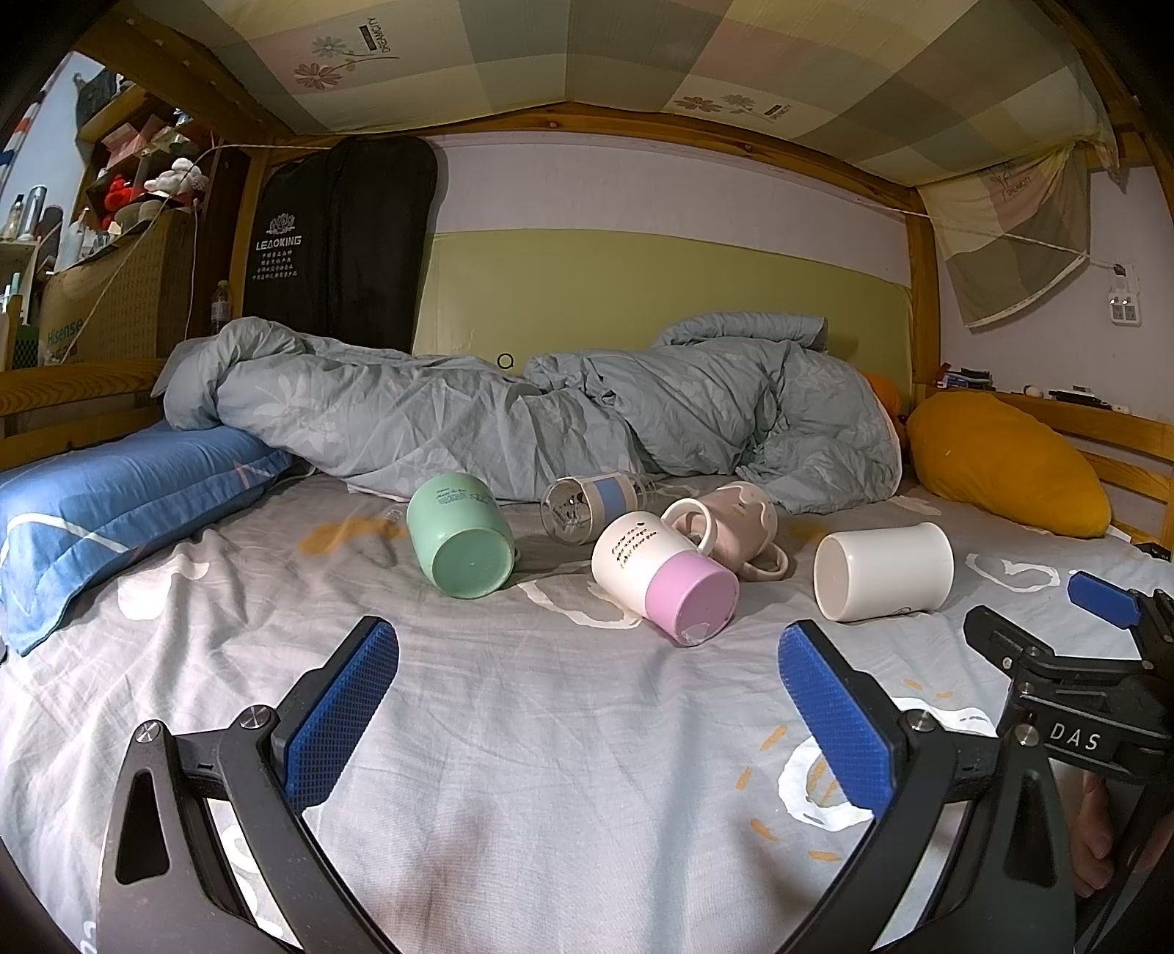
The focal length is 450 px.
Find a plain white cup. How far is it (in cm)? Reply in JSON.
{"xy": [886, 571], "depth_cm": 29.3}
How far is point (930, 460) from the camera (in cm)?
74.5
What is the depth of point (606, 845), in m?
0.14
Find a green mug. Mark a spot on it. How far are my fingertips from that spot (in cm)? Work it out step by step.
Where the fingertips would meet: pixel (583, 607), depth ≈ 13.1 cm
Green mug: pixel (458, 528), depth ≈ 34.5 cm
Forward = object depth - fingertip depth = 34.5 - 13.1 = 21.4 cm
Right of the fingertips ≈ -9.8 cm
Down from the fingertips ≈ -0.5 cm
Total distance = √(forward² + right² + down²) = √(21.4² + (-9.8)² + (-0.5)²) = 23.5 cm
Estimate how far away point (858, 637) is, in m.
0.28
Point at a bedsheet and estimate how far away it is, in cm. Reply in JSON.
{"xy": [556, 776], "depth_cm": 17.7}
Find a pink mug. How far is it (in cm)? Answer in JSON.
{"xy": [743, 511], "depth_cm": 40.7}
